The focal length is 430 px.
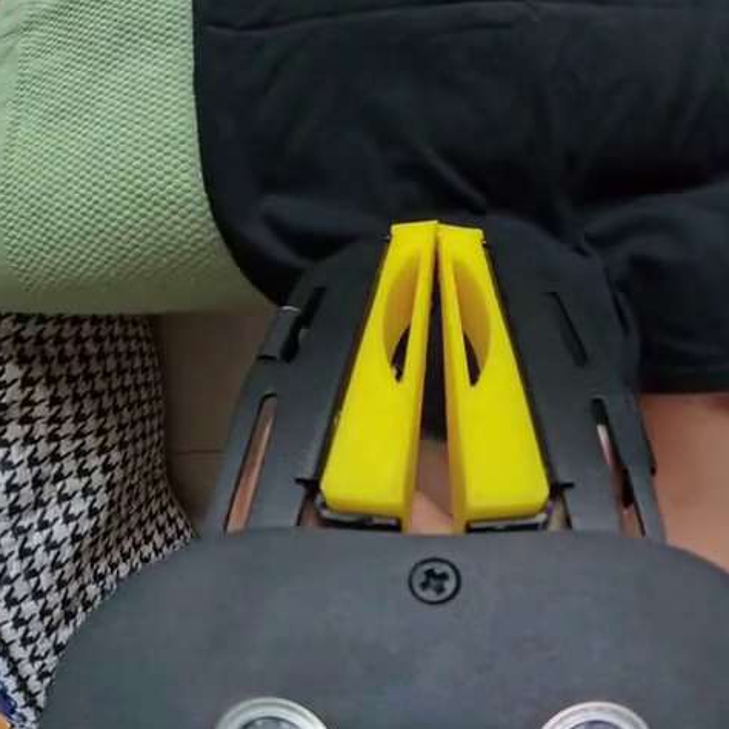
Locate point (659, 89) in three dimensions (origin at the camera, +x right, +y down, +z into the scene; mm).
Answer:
(246, -222, 256)

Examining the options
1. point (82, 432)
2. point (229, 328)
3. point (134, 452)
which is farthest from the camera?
point (229, 328)

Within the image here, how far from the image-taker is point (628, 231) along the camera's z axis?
0.946 ft

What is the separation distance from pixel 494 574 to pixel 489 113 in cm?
32.3

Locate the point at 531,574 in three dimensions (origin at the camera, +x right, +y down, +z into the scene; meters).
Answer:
(0.021, 0.029, 0.053)

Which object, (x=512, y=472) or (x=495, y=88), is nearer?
(x=512, y=472)

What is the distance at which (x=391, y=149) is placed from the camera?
295 millimetres

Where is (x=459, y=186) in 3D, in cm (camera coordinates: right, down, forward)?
(6.9, -13.2, 30.0)

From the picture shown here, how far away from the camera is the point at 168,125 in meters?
0.301

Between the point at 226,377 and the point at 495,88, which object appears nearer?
the point at 495,88

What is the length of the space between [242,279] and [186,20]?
23.0 cm

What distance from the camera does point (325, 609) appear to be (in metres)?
0.055

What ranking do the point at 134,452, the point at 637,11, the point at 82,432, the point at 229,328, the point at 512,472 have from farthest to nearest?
the point at 229,328 → the point at 134,452 → the point at 82,432 → the point at 637,11 → the point at 512,472

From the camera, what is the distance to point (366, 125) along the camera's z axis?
292 millimetres

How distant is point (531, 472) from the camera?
7.0cm

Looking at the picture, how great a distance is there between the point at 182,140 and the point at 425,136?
195 mm

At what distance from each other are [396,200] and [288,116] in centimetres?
10.7

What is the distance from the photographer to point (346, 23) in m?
0.273

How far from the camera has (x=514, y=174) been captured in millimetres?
295

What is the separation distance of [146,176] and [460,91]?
0.860ft

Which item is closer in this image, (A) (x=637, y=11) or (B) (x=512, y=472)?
(B) (x=512, y=472)

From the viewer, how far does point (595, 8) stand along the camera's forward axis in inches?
9.78

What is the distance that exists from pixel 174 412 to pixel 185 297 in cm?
56.6
